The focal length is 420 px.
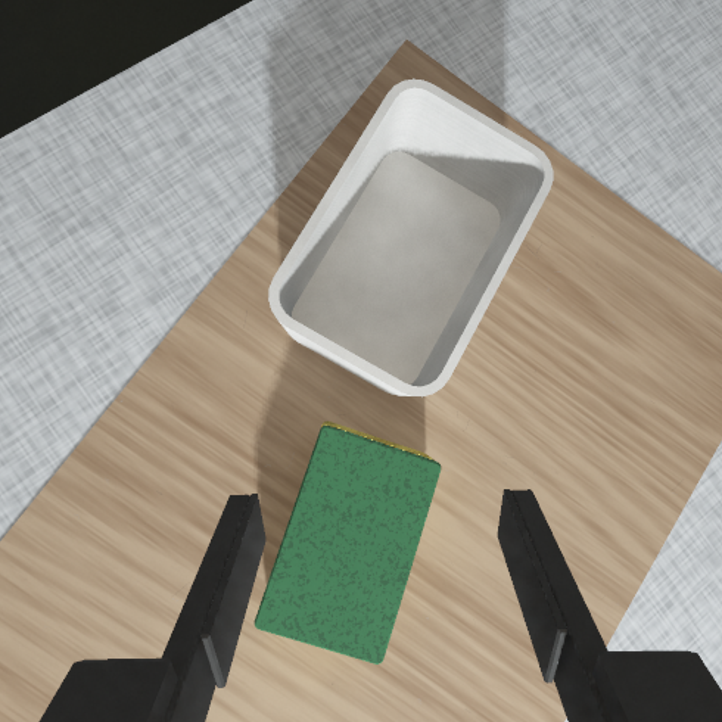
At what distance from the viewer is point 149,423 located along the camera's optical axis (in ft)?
0.751

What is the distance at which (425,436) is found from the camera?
0.779 feet

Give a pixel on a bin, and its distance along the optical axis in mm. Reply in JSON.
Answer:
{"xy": [411, 240], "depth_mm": 242}

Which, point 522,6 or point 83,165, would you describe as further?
point 522,6

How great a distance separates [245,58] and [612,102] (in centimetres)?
23.4

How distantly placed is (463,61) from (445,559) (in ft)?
0.989

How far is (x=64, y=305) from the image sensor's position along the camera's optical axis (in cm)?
23.2

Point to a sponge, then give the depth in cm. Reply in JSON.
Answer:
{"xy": [349, 544], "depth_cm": 19.8}

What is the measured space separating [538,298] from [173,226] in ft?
0.713

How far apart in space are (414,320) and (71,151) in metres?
0.216

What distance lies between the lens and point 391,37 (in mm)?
255

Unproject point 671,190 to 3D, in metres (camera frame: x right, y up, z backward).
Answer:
(0.201, 0.110, -0.259)

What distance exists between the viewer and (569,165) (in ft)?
0.837

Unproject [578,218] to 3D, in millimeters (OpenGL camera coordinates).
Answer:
(136, 89, -253)

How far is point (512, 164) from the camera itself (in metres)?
0.208

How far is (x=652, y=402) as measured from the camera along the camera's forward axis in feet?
0.812

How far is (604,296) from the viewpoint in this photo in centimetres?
25.0
